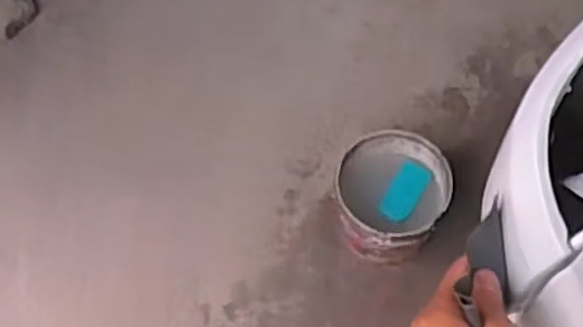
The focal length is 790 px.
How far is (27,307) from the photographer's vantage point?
1.52 meters

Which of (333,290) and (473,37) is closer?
(333,290)

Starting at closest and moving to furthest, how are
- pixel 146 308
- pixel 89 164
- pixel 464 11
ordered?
pixel 146 308 → pixel 89 164 → pixel 464 11

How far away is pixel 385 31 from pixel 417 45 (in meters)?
0.08

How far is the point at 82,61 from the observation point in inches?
71.53

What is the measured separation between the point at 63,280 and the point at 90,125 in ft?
1.14

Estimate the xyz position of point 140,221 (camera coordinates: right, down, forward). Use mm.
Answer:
(-293, 113, 1553)

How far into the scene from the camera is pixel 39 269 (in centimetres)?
154.1

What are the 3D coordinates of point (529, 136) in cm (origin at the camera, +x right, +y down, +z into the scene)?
(13.6, -1.6, 44.7)

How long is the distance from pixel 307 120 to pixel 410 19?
356mm

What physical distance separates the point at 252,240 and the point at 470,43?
68.0cm

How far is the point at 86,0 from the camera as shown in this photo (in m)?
1.88

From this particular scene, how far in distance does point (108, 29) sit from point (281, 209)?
2.125 feet

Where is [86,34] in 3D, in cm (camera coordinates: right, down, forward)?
(-47.3, -30.0, 185.5)

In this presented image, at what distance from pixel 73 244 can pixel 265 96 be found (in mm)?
515

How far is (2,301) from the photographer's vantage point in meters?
1.53

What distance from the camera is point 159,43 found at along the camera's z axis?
6.162 feet

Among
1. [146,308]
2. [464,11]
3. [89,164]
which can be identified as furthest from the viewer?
[464,11]

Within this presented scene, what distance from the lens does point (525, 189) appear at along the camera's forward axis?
0.44 m

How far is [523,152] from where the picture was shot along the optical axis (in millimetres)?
448

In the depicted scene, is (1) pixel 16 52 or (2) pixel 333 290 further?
(1) pixel 16 52

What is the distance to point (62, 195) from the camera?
5.232 feet

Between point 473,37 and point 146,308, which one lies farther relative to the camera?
point 473,37
